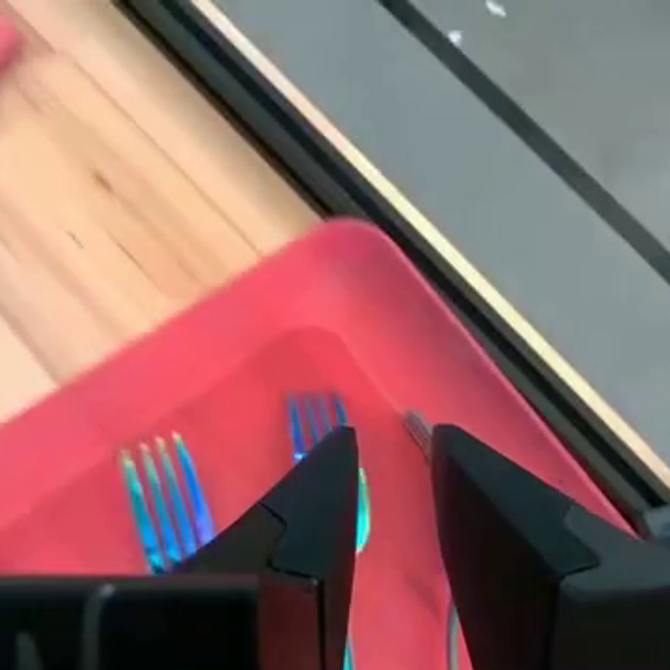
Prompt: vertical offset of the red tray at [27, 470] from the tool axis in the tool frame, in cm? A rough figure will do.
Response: It's 6cm down.

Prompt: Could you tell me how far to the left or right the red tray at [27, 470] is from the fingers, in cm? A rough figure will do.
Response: Around 12cm left.

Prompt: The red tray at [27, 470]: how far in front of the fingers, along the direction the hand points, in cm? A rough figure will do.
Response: The red tray at [27, 470]: 9cm.

